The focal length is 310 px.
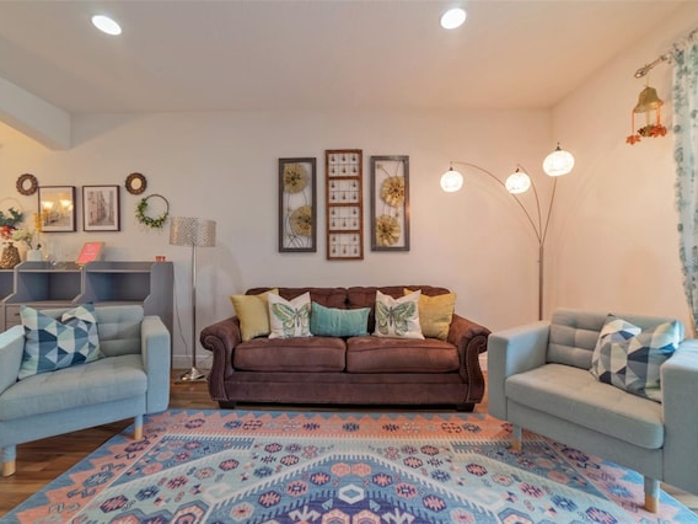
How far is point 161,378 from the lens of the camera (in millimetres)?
2054

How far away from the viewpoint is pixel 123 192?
3.45m

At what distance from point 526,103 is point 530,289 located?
1996 millimetres

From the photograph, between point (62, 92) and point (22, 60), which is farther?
point (62, 92)

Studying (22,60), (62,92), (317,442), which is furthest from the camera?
(62,92)

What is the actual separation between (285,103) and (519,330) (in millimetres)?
3055

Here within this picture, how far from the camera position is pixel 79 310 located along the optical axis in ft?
7.48

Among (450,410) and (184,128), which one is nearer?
(450,410)

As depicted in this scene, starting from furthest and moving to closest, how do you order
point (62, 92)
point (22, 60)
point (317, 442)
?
point (62, 92), point (22, 60), point (317, 442)

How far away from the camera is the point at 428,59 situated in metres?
2.57

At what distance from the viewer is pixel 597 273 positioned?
113 inches

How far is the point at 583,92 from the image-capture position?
300cm

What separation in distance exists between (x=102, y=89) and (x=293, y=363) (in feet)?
10.4

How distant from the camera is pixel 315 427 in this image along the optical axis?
2.22 meters

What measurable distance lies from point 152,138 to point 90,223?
119 centimetres

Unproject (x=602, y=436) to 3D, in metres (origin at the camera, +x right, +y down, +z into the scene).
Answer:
(1.30, 0.89, 1.63)

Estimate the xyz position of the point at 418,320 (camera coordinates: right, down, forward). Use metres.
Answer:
(0.62, 0.53, 2.82)

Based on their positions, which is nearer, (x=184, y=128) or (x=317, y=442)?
(x=317, y=442)

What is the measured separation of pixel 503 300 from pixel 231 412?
116 inches

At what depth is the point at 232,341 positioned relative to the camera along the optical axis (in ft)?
8.16

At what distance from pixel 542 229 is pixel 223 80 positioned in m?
3.60

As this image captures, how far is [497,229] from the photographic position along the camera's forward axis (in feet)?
11.4

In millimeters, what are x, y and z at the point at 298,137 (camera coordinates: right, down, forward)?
(-573, -1391, 3452)
